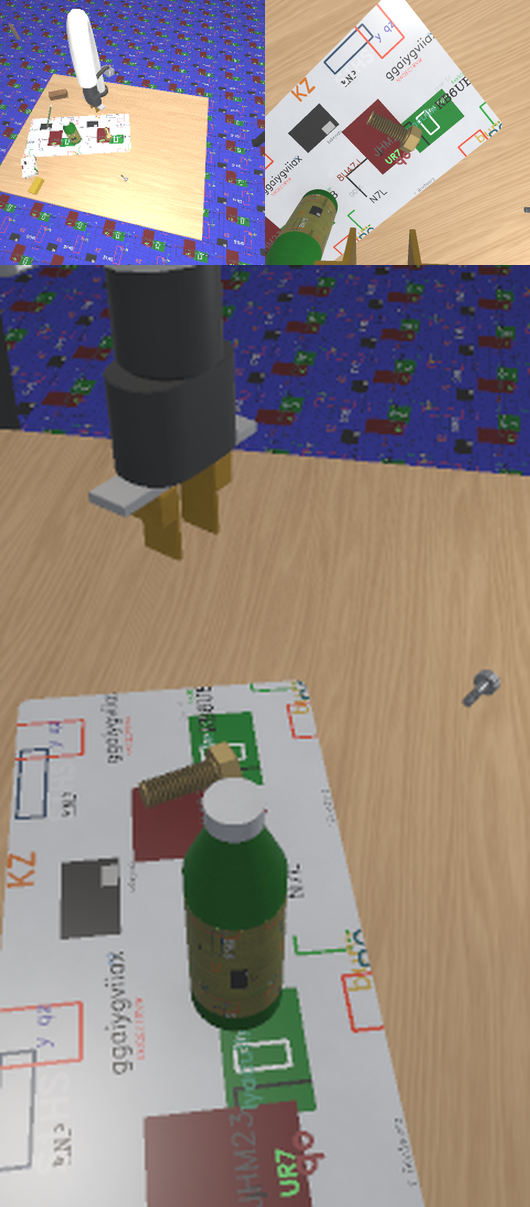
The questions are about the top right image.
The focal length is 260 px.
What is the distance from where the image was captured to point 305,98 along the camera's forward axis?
33.4 cm

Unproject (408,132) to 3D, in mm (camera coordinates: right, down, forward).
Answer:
(14, 0, 330)

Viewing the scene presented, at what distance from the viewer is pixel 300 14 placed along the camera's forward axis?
31.1 centimetres

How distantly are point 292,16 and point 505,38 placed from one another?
0.258 meters

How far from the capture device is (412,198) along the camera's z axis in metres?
0.375

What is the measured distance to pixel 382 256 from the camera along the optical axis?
1.302 ft

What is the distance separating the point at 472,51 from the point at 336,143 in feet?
0.689

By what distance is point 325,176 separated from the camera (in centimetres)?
36.1

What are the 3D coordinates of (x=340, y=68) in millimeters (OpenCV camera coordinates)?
(-72, -80, 328)

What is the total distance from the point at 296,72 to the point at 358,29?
0.308ft

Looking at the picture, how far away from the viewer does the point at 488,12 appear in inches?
12.66

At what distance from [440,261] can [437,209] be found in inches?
3.60

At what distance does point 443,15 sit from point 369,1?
89 mm

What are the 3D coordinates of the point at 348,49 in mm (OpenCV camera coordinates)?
(-60, -102, 323)

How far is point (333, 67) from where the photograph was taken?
327 mm

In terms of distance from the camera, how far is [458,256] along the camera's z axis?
403 millimetres

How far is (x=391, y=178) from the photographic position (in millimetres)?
366
